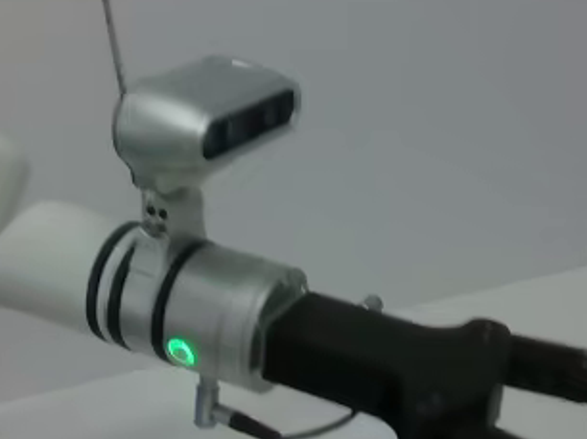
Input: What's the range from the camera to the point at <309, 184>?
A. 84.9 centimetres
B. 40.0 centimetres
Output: A.
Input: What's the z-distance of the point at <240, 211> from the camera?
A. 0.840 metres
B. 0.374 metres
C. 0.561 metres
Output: A.
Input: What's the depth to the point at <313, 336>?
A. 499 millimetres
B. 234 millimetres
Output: A.
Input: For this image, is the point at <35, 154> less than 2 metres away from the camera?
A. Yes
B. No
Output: A.
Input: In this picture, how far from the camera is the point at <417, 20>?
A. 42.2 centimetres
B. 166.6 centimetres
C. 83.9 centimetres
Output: C.
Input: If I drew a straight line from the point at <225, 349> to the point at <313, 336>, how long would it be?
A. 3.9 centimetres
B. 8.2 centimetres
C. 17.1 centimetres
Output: A.
